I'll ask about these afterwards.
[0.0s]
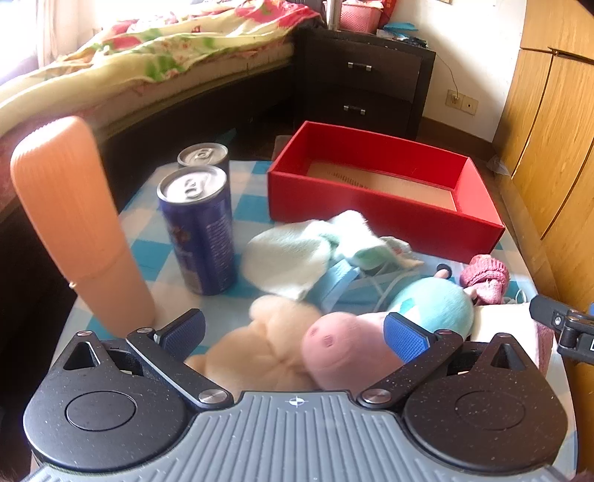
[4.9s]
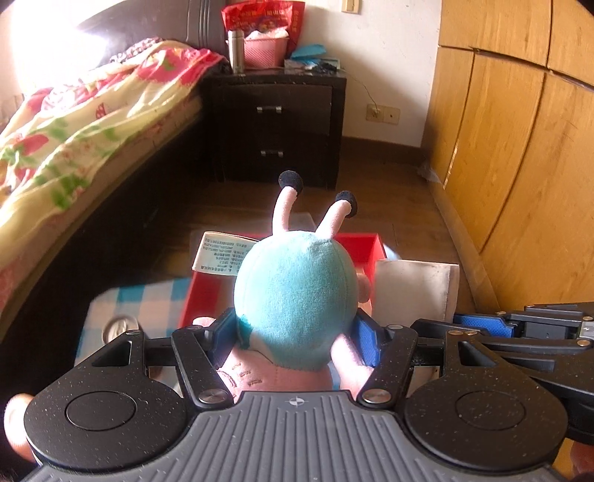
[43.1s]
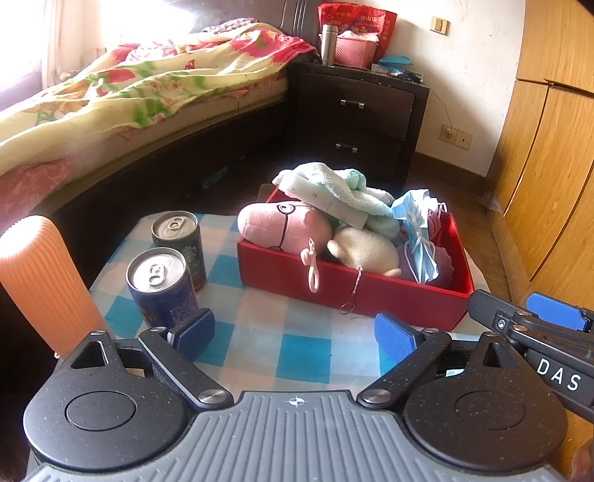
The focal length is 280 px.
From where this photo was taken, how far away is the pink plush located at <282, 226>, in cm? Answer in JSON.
{"answer_cm": 29}
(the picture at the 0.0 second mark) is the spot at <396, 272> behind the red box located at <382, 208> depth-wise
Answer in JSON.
{"answer": false}
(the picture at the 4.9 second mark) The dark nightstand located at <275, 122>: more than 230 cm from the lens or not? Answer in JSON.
{"answer": false}
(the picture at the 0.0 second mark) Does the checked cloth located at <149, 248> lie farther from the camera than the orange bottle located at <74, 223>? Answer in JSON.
{"answer": true}
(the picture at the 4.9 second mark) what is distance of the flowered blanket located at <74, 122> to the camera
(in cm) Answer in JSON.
{"answer_cm": 58}
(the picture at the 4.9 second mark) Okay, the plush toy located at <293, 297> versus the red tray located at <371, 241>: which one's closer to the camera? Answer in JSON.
{"answer": "plush toy"}
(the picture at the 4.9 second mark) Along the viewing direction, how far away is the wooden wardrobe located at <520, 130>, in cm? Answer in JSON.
{"answer_cm": 48}
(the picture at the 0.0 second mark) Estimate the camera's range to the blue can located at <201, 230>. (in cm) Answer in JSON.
{"answer_cm": 20}
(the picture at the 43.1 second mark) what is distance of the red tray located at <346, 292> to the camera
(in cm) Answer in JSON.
{"answer_cm": 31}
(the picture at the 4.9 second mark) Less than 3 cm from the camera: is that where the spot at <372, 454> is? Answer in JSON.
{"answer": false}
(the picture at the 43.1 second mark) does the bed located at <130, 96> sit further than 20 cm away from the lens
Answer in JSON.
{"answer": true}
